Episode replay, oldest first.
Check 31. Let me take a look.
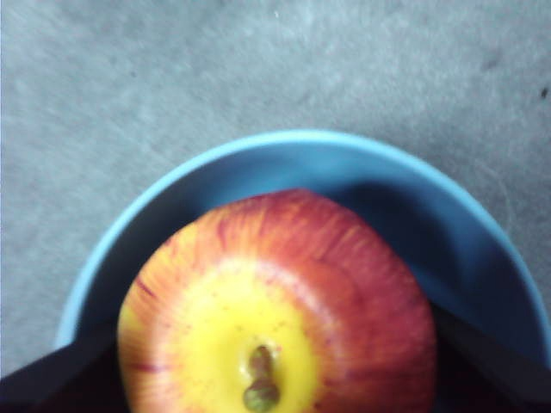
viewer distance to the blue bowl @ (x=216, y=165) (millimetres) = 113
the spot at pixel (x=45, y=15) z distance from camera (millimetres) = 187
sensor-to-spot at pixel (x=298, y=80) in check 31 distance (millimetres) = 169
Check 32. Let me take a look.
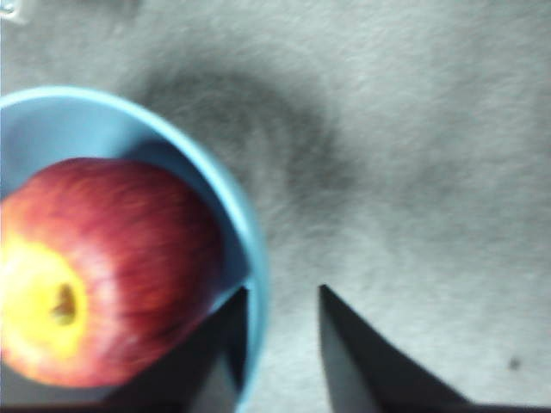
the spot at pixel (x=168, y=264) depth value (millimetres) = 109
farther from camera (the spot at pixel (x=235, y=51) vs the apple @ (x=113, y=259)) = spot at pixel (x=235, y=51)
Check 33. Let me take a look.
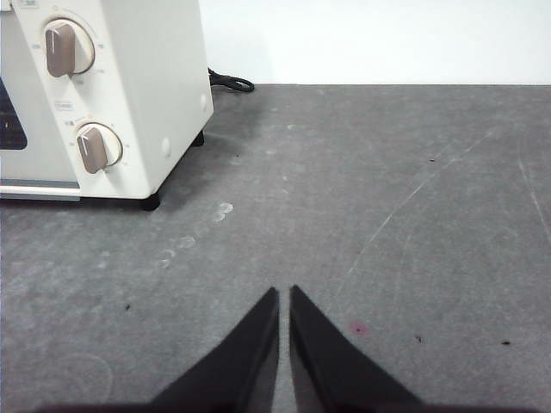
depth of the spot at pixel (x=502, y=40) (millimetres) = 623
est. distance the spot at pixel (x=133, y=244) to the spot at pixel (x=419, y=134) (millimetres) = 369
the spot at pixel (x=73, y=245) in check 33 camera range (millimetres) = 329
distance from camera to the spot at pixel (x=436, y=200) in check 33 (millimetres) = 372
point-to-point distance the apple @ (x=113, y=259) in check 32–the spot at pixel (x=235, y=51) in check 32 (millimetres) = 93
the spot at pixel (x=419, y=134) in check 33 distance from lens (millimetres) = 502
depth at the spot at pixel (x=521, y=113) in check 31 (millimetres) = 158
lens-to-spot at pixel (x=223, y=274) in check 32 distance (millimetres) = 146
